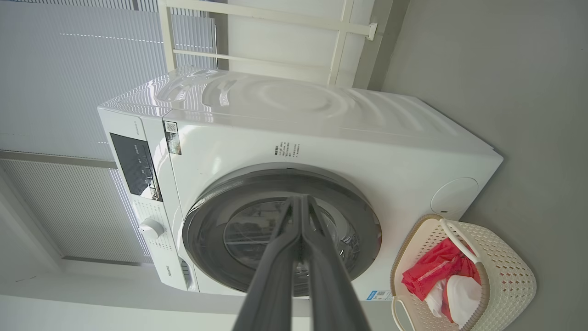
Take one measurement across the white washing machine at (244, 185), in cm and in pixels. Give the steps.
Physical span: about 74.6 cm
Edges: (120, 169), (462, 213)
Span in the image = sqrt((462 - 120)^2 + (213 - 169)^2) = 345 px
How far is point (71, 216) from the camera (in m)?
1.676
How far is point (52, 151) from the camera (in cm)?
138.4
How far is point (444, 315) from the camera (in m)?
0.518
